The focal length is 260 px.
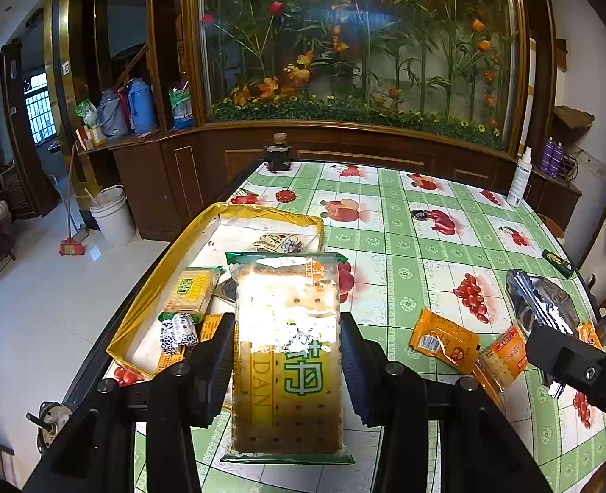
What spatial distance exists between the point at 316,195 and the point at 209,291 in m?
0.32

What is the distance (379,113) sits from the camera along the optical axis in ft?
3.91

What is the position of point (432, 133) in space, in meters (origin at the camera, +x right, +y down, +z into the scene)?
(0.690, -0.591, 1.167)

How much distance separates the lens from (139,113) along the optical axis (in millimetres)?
1202

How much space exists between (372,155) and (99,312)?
5.793 feet

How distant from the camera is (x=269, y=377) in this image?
9.5 cm

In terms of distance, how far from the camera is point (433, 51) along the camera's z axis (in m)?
0.94

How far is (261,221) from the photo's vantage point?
423 millimetres

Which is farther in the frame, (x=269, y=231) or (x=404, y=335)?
(x=269, y=231)

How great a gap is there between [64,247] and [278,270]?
7.927 feet

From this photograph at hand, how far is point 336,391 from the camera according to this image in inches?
3.69

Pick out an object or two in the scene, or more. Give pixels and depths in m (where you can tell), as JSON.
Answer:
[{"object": "white spray bottle", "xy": [518, 179]}, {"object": "white bucket", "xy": [113, 215], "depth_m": 1.484}, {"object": "yellow tray", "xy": [160, 284], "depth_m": 0.297}, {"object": "flat packet", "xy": [278, 242], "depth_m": 0.339}, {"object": "small dark green packet", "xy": [558, 264]}, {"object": "small blue-white sweet", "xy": [179, 331], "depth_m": 0.230}]

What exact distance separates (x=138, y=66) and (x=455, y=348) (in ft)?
7.18

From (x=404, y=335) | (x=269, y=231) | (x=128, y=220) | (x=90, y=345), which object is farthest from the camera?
(x=128, y=220)

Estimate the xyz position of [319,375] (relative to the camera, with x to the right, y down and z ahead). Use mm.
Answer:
(7, 52, 97)

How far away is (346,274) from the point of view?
36.0 centimetres

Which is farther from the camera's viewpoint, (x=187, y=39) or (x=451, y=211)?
(x=187, y=39)

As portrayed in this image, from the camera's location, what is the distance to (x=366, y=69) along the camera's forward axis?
1.08 m
